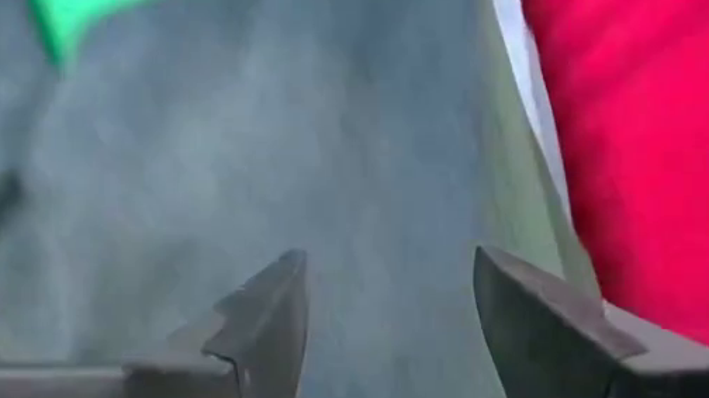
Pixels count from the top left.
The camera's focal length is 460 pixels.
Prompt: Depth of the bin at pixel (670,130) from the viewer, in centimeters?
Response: 22.8 centimeters.

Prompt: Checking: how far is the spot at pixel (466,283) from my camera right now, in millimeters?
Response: 193 millimeters.

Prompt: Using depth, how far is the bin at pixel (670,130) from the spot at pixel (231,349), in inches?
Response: 9.7 inches.

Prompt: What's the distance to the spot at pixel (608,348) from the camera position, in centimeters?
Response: 6.3 centimeters.

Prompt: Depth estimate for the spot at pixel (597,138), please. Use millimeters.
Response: 279 millimeters.

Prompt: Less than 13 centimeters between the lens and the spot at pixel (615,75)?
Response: No.

